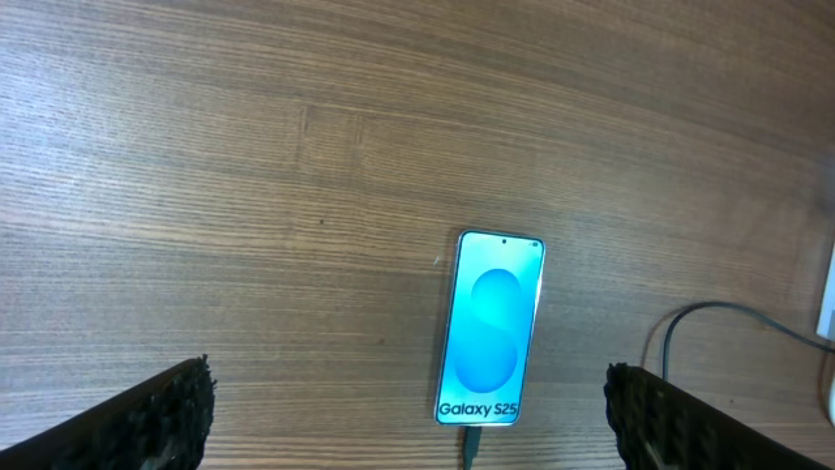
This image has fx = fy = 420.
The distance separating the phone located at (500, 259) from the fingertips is 23 cm.
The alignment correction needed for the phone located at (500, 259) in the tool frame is 6 cm right and 8 cm down.
